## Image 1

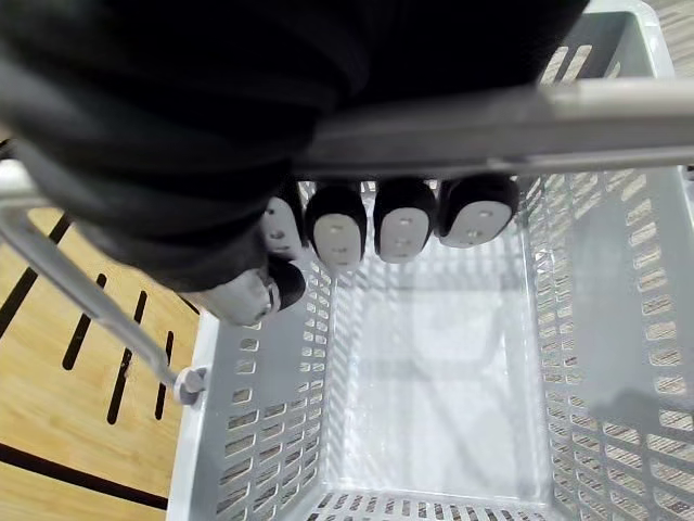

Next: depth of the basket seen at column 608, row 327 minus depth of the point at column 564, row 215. -5.3 cm
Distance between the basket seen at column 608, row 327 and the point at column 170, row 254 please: 25.5 cm
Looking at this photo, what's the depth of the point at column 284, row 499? 25.0 cm
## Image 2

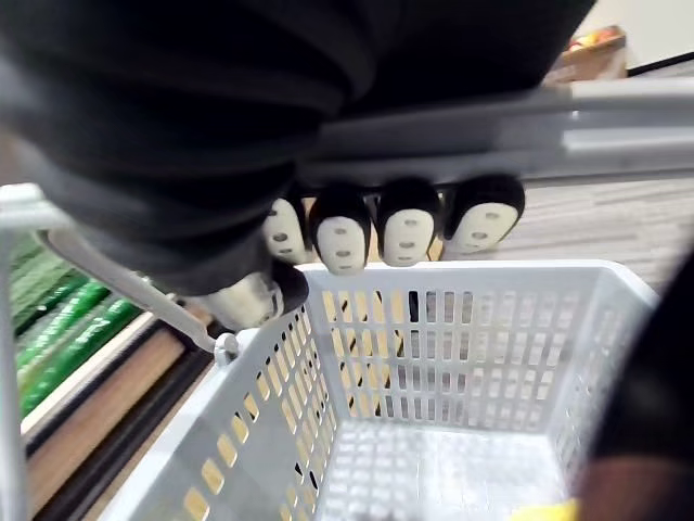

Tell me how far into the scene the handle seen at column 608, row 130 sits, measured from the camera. 6.7 cm
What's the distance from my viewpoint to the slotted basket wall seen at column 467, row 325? 28.4 cm
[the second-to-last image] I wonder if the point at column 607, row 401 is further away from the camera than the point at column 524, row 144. yes
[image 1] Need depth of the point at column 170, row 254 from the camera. 6.1 cm
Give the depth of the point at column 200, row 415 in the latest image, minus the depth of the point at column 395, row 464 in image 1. -14.4 cm
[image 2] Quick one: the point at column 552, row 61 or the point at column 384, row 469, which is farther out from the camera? the point at column 384, row 469
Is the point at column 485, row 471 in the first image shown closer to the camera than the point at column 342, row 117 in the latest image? no
